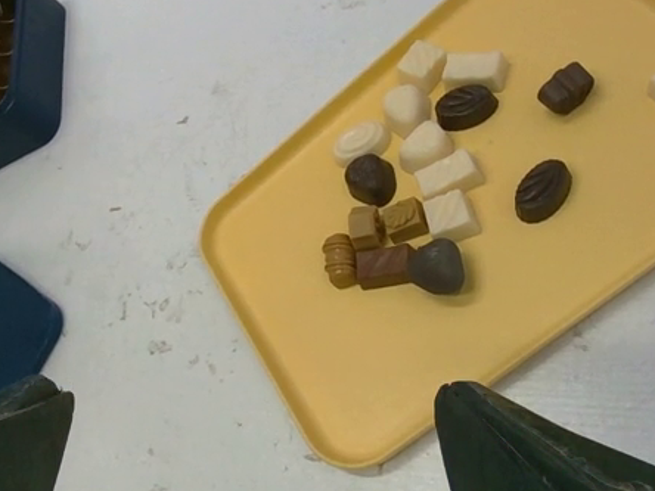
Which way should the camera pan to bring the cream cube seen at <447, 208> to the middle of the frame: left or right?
Right

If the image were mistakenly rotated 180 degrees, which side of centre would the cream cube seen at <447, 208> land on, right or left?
Left

